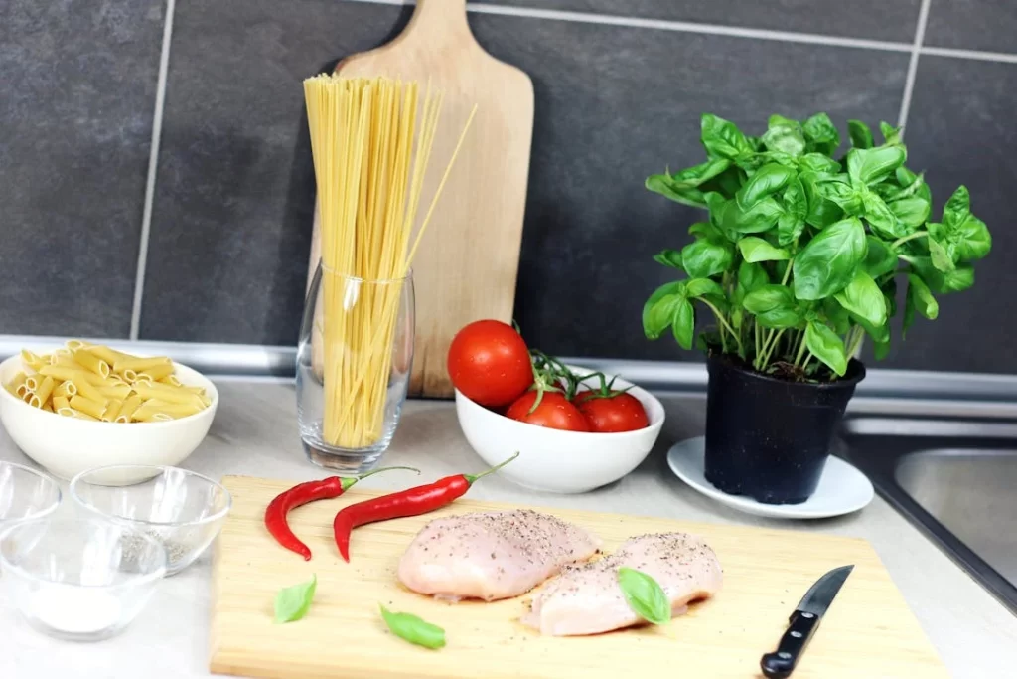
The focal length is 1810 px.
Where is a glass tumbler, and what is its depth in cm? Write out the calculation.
Pixel: (354, 369)
Edges: (340, 472), (364, 279)
Apparent span = sqrt((364 - 340)**2 + (472 - 279)**2) = 194 px
Actual span ~ 13.3 cm
Depth = focal length * actual span / apparent span = 1810 * 13.3 / 194 = 124.1 cm
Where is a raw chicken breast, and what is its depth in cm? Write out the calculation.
Pixel: (493, 554)
Edges: (398, 568), (598, 540)
Apparent span = sqrt((598 - 398)**2 + (568 - 540)**2) = 202 px
Actual span ~ 12.2 cm
Depth = focal length * actual span / apparent span = 1810 * 12.2 / 202 = 109.3 cm
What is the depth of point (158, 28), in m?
1.309
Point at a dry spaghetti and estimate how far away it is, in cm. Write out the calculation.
Pixel: (365, 234)
Edges: (353, 447), (377, 78)
Apparent span = sqrt((377 - 353)**2 + (447 - 78)**2) = 370 px
Actual span ~ 24.7 cm
Depth = focal length * actual span / apparent span = 1810 * 24.7 / 370 = 120.8 cm
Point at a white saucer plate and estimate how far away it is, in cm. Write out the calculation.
Pixel: (817, 506)
Edges: (671, 469), (871, 500)
Apparent span = sqrt((871 - 671)**2 + (500 - 469)**2) = 202 px
Actual span ~ 14.4 cm
Depth = focal length * actual span / apparent span = 1810 * 14.4 / 202 = 129.0 cm
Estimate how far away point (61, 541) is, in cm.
105.8
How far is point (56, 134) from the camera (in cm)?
131.3
